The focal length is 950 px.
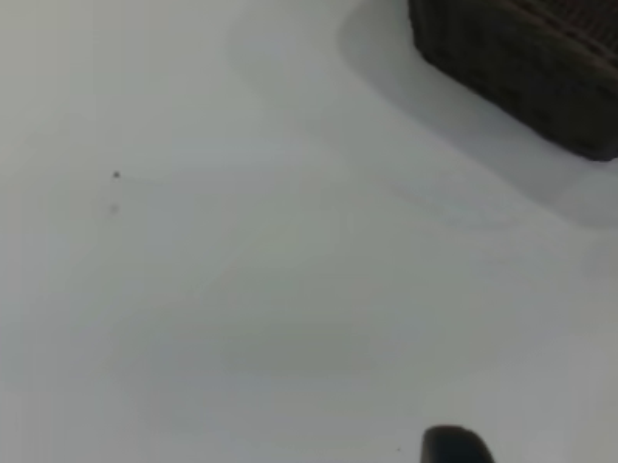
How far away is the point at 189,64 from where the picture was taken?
1.773 ft

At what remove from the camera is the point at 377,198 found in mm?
497

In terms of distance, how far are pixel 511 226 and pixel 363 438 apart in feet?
0.454

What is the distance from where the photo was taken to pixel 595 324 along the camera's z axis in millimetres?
461

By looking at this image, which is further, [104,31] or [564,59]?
[104,31]

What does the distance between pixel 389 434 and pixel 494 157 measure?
16.7 cm

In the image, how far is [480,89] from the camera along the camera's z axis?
1.722ft

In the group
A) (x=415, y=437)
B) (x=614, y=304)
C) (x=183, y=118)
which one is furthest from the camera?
(x=183, y=118)

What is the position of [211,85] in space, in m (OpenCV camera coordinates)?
(-0.054, -0.081, 0.533)

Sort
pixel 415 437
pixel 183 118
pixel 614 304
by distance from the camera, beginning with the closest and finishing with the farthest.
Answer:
pixel 415 437, pixel 614 304, pixel 183 118

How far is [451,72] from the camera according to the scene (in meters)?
0.531

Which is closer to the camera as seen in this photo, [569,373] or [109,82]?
[569,373]

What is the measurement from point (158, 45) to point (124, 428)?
0.228 meters

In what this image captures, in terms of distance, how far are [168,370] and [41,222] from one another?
10.8cm

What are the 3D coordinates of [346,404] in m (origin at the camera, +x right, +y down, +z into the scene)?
(0.017, 0.081, 0.438)

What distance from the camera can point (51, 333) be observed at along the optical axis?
455 mm

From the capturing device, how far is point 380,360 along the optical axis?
0.450m

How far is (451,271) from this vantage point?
47.5cm

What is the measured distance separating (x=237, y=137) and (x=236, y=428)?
0.165m

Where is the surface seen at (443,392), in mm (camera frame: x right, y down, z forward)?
(63, 75, 442)

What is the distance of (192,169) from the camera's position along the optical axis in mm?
504

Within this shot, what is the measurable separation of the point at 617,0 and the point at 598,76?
14.7 cm

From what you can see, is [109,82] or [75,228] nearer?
[75,228]
